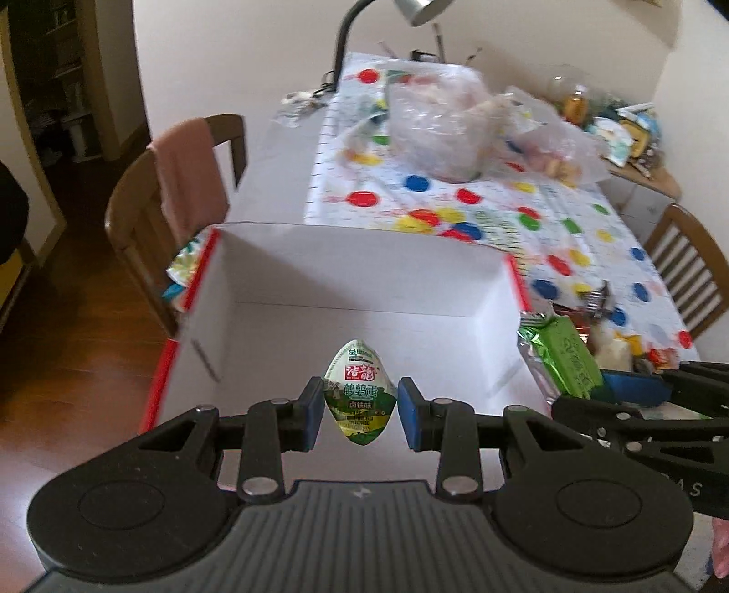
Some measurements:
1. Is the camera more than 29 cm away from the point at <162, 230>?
yes
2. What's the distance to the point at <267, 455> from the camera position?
I'd say 7.1 cm.
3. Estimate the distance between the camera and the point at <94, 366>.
The camera is 101.5 cm from the point at <94, 366>.
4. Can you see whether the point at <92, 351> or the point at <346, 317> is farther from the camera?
My answer is the point at <92, 351>.
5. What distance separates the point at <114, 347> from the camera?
108.0 cm, roughly.
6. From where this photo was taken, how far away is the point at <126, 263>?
The depth is 48.3 cm.
